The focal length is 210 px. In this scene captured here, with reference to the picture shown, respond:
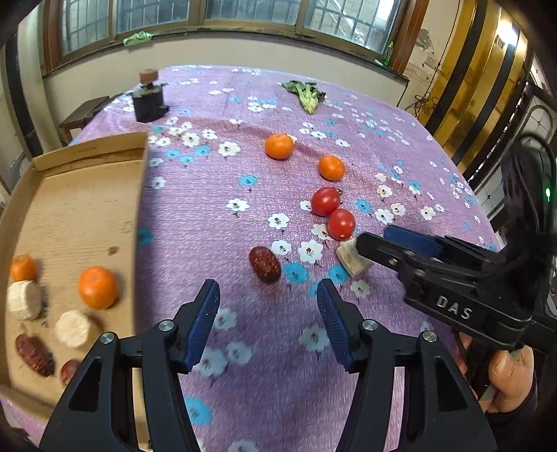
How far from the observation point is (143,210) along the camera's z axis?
0.640 feet

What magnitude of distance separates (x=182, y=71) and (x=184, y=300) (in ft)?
2.12

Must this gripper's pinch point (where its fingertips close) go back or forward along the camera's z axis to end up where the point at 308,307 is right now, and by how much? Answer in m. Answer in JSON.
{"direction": "forward", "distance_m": 0.036}

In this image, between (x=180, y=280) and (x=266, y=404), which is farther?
(x=180, y=280)

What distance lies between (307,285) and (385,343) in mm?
117

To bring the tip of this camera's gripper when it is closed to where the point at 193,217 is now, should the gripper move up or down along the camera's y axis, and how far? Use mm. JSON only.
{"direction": "up", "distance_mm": 45}

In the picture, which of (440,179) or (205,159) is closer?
(205,159)

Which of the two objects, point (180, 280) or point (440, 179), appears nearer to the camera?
point (180, 280)

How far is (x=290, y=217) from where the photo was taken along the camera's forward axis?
21.7 centimetres

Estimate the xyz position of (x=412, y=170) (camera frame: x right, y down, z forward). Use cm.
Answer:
(27.7, -11.1, 33.3)

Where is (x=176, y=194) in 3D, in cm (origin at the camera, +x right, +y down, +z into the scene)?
(-9.8, -3.6, 21.4)

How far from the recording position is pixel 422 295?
0.270 feet

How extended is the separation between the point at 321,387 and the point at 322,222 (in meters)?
0.16

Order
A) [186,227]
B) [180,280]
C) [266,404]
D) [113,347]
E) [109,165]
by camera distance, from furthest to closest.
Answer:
[109,165]
[186,227]
[180,280]
[266,404]
[113,347]

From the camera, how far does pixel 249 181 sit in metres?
0.24

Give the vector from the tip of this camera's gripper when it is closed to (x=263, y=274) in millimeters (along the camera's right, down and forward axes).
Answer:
(-3, 2, 36)

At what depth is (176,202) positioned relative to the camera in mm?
208

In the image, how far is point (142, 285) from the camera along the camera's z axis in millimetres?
152

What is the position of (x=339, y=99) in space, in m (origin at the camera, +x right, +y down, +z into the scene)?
(0.195, -0.354, 0.489)

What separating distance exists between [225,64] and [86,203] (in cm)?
125.7

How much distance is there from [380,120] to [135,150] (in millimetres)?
556

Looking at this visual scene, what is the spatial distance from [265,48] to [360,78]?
24.25 inches

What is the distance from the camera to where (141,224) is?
185 mm

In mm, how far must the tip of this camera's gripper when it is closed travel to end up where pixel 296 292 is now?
53

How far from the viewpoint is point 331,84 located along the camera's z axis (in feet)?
1.84

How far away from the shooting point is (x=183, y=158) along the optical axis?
25.0cm

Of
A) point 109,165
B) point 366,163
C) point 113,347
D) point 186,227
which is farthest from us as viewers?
point 366,163
